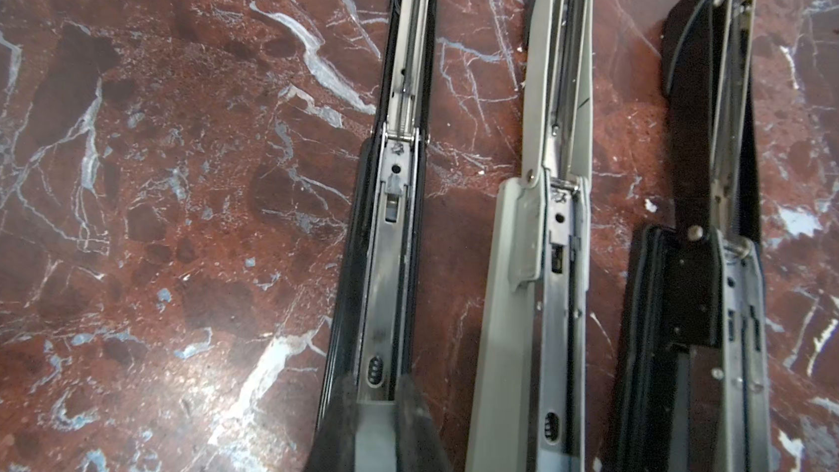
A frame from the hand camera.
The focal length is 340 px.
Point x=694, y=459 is 24 millimeters above the table.
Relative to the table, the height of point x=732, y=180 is 28 millimeters.
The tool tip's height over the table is 52 millimeters.
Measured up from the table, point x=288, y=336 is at 0 millimeters.
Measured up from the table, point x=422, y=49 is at 26 millimeters.
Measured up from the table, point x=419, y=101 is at 25 millimeters.
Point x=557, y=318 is 26 millimeters above the table.
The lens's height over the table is 156 millimeters.
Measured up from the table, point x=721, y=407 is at 31 millimeters.
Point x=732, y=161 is 28 millimeters above the table.
